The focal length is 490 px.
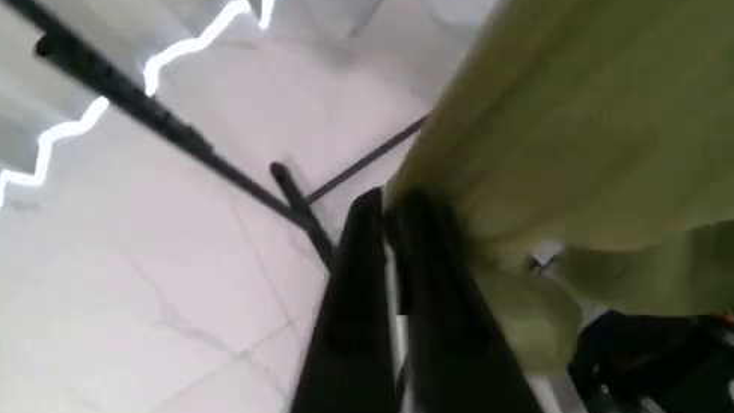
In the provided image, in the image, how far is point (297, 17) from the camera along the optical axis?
1.33 meters

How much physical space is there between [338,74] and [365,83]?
0.08 m

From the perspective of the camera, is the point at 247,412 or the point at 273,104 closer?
the point at 247,412

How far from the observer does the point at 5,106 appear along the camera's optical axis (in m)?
1.20

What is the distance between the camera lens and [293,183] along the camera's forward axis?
1.17 m

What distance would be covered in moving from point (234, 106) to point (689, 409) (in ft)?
3.75

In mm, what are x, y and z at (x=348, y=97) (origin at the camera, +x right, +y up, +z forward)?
(-46, 271, 1223)

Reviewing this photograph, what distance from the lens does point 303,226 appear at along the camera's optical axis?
3.434 feet

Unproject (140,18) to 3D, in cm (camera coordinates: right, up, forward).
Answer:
(-58.5, 48.6, 124.1)

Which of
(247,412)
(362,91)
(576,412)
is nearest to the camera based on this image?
(576,412)

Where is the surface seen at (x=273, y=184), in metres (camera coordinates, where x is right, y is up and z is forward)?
(-0.229, 0.053, 1.191)

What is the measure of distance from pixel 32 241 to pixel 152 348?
1.671ft

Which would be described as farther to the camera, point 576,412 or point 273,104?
point 273,104

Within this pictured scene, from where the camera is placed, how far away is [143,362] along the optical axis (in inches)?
44.07

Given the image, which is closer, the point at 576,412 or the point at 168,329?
the point at 576,412

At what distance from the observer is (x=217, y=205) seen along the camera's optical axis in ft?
3.96

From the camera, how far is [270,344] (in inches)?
42.16

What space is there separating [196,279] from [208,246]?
0.277 feet

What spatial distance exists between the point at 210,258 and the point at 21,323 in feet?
1.83

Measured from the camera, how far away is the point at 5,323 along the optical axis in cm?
123.5

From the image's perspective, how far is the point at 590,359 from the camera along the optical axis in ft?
2.38

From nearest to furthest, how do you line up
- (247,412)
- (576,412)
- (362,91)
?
(576,412), (247,412), (362,91)

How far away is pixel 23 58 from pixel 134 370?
0.78 meters
